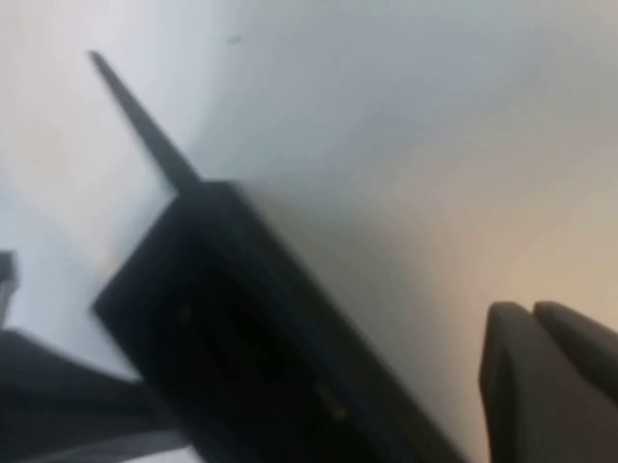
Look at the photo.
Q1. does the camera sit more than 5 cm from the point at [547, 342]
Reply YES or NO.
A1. YES

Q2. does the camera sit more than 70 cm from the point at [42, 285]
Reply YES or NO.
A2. NO

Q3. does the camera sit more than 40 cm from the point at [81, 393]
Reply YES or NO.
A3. NO

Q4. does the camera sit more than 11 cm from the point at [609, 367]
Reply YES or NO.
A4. NO

